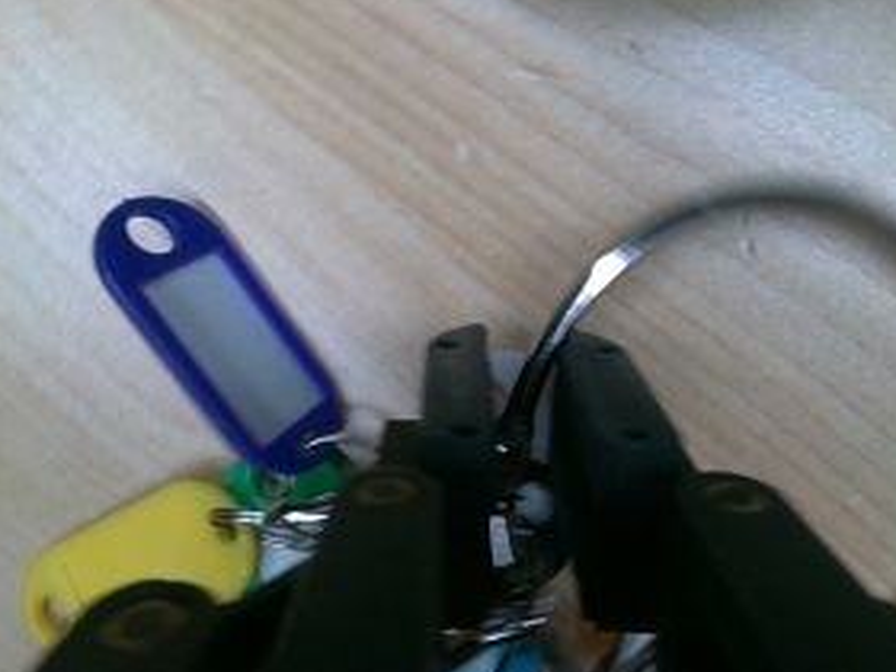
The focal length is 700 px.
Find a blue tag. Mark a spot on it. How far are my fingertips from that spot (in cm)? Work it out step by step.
Where the fingertips would meet: pixel (517, 401), depth: about 11.2 cm
Blue tag: pixel (219, 334), depth: about 10.4 cm
Forward = object depth - fingertip depth = 10.4 - 11.2 = -0.8 cm
Right of the fingertips: about -4.5 cm
Down from the fingertips: about -1.1 cm
Total distance = sqrt(forward^2 + right^2 + down^2) = sqrt((-0.8)^2 + (-4.5)^2 + (-1.1)^2) = 4.7 cm
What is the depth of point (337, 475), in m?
0.11
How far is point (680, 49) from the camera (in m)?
0.11
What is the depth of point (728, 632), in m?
0.06
